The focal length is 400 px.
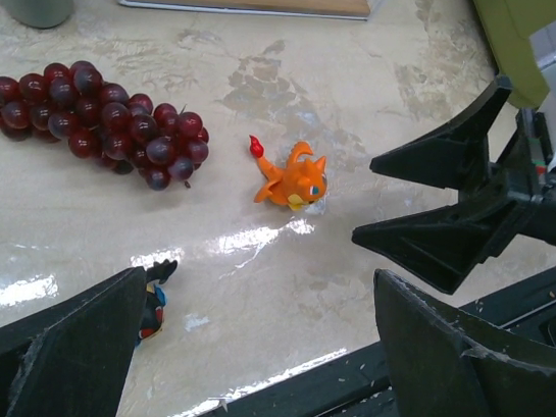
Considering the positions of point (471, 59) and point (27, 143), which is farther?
point (471, 59)

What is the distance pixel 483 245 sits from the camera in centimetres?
24.1

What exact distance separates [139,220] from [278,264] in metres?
0.128

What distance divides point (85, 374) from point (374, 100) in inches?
17.24

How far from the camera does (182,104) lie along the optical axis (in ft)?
1.257

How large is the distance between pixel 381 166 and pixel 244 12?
23.9cm

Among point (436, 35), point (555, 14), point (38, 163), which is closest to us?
point (38, 163)

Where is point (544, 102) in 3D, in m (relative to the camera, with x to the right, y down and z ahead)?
(0.172, -0.068, 0.254)

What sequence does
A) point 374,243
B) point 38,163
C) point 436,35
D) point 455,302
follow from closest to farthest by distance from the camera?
1. point 374,243
2. point 38,163
3. point 455,302
4. point 436,35

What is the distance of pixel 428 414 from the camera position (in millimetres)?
95

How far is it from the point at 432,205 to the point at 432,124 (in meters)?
0.108

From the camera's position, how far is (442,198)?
18.00 inches

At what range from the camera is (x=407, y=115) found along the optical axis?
479 millimetres

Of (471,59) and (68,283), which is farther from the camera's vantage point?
(471,59)

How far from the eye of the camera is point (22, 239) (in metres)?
0.302

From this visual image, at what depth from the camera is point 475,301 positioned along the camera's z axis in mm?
429

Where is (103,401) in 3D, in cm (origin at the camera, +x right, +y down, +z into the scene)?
(-4.9, 5.4, 11.0)

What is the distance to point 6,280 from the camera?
0.290 metres

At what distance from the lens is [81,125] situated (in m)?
0.295

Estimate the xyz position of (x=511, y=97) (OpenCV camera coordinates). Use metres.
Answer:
(0.322, -0.153, 0.543)

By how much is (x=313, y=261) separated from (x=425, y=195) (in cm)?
16.6

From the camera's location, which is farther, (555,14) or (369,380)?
(555,14)

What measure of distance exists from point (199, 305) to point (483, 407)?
0.927 feet
